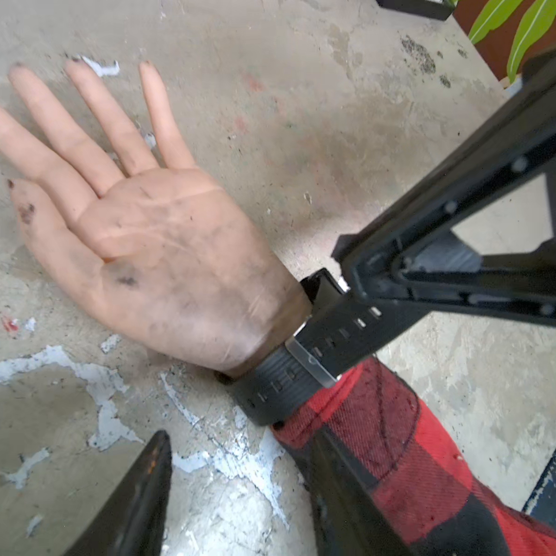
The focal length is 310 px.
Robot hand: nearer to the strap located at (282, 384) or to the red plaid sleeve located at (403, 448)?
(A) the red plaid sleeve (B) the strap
B
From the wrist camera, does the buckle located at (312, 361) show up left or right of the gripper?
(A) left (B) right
B
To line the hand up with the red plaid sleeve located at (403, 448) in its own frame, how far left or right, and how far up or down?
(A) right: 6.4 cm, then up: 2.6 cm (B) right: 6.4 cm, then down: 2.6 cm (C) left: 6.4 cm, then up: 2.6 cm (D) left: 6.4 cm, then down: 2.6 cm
B
